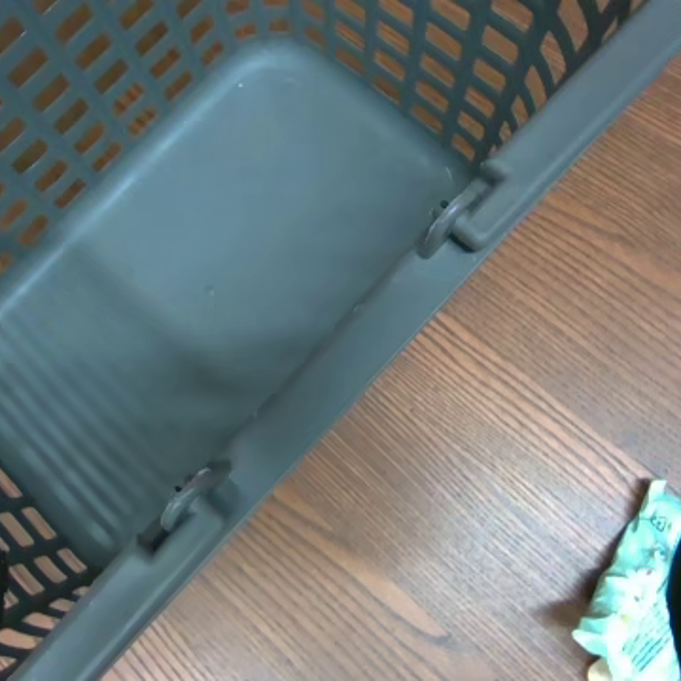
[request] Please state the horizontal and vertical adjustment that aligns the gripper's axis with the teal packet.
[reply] 17.7 centimeters right, 22.6 centimeters down.
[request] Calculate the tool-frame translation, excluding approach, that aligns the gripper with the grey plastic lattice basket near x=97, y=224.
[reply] 15.4 centimeters left, 4.8 centimeters down.
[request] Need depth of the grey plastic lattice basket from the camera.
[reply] 44.8 centimeters.
